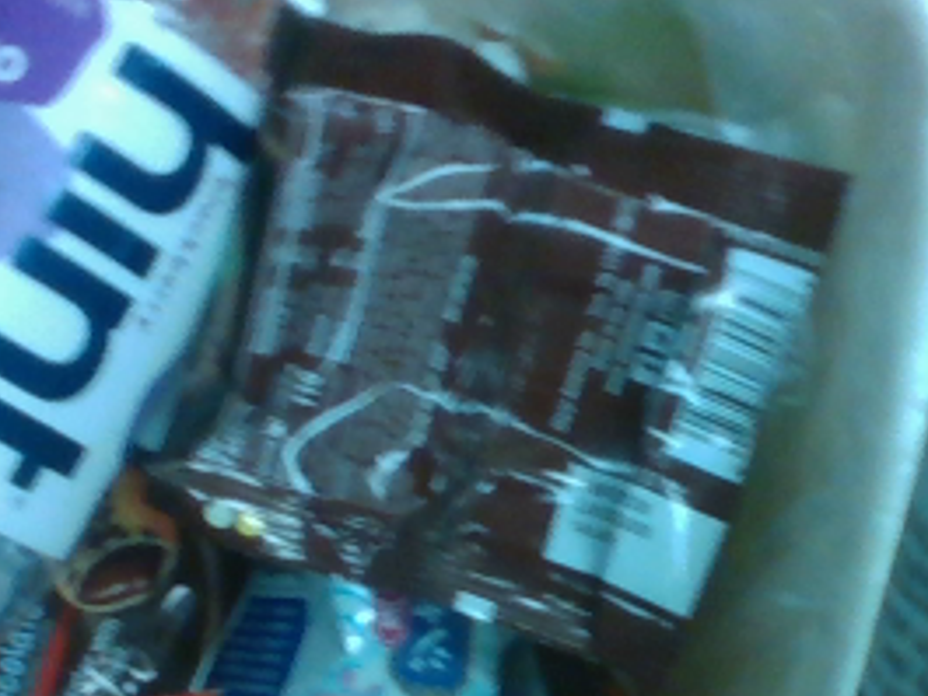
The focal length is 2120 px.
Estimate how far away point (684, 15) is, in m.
0.348
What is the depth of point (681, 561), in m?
0.365
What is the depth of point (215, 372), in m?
0.357
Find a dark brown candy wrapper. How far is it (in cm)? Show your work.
Pixel: (527, 316)
Edge pixels: (257, 266), (755, 433)
Apparent size = √((755 − 257)² + (433 − 266)²) = 525 px
Real size ≈ 8.8 cm
Depth = focal length × real size ÷ apparent size = 2120 × 8.8 ÷ 525 = 35.5 cm
